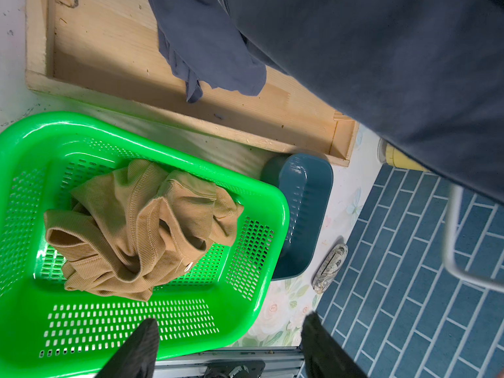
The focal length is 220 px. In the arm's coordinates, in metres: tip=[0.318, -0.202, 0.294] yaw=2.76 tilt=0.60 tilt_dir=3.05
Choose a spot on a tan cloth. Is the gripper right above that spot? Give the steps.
Tan cloth: at (147, 219)
Where the gripper would land: (134, 196)
Error right in the picture ≈ 0.009 m
Error up in the picture ≈ -0.025 m
Picture right, in the arm's axes = (cos(yaw), sin(yaw)) = (cos(2.76), sin(2.76)) = (-0.928, 0.372)
Picture up, in the arm's axes = (-sin(yaw), cos(yaw)) = (-0.372, -0.928)
Move = error right * picture right + error up * picture up = 0.009 * (-0.928, 0.372) + (-0.025) * (-0.372, -0.928) = (0.001, 0.027) m
Target = tip + move = (0.318, -0.202) + (0.001, 0.027) = (0.319, -0.175) m
Length of the move = sqrt(0.001^2 + 0.027^2) = 0.027 m
Lined up (within 0.02 m)? 0.027 >= 0.02, so no
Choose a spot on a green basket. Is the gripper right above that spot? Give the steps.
Green basket: at (27, 328)
Where the gripper would land: (134, 196)
Error right in the picture ≈ -0.128 m
Error up in the picture ≈ -0.134 m
Picture right, in the arm's axes = (cos(yaw), sin(yaw)) = (cos(2.76), sin(2.76)) = (-0.928, 0.372)
Picture up, in the arm's axes = (-sin(yaw), cos(yaw)) = (-0.372, -0.928)
Move = error right * picture right + error up * picture up = -0.128 * (-0.928, 0.372) + (-0.134) * (-0.372, -0.928) = (0.169, 0.077) m
Target = tip + move = (0.318, -0.202) + (0.169, 0.077) = (0.487, -0.125) m
Length of the move = sqrt(0.169^2 + 0.077^2) = 0.186 m
Lined up (within 0.02 m)? 0.186 >= 0.02, so no
